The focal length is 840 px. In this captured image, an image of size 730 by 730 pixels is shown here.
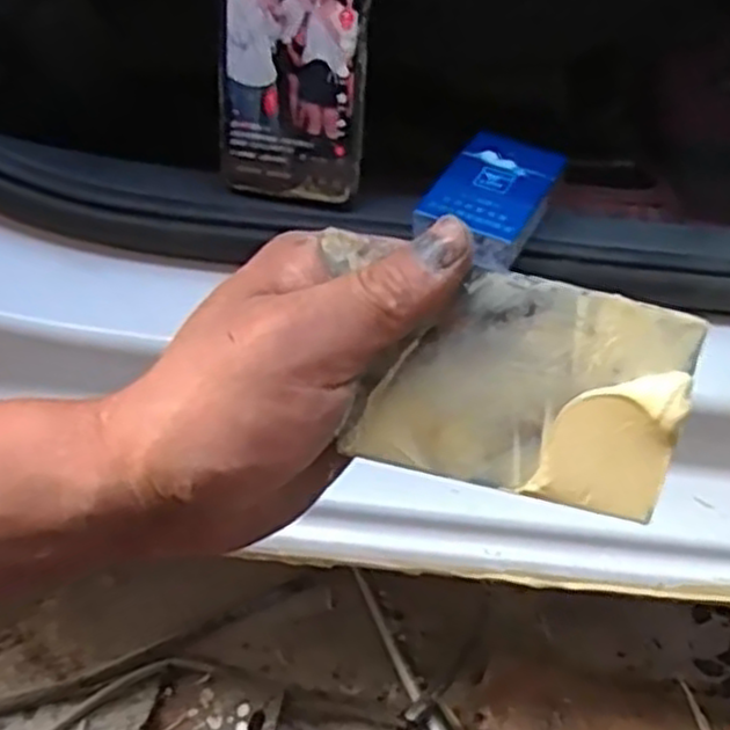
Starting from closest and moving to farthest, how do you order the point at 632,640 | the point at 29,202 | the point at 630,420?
the point at 630,420 → the point at 29,202 → the point at 632,640

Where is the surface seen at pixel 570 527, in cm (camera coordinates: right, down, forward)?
(11.2, 8.8, 44.3)

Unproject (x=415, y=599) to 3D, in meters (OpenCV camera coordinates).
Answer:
(0.046, 0.204, 0.732)

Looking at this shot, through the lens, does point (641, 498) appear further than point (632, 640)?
No

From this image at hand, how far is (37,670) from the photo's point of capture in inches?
28.46

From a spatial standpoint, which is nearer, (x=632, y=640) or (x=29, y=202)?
(x=29, y=202)

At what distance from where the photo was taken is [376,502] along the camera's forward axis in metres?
0.453

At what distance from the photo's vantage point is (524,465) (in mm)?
287

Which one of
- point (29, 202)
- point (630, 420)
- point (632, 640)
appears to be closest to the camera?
point (630, 420)

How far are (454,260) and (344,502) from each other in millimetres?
221

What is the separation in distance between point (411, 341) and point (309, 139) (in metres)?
0.211

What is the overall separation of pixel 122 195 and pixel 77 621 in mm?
422

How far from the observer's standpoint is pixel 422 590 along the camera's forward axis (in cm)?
73.4

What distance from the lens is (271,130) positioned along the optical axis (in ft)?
1.515

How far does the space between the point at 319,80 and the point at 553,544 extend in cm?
27.4

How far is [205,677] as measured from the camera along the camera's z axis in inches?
27.37

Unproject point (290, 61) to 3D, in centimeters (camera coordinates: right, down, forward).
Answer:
(-3.6, -15.7, 44.8)

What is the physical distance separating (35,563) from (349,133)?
0.877 feet

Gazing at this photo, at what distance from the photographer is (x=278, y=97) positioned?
0.454 metres

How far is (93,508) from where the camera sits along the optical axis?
0.273 m

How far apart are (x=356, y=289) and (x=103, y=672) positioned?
1.840ft

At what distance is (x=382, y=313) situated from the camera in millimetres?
259
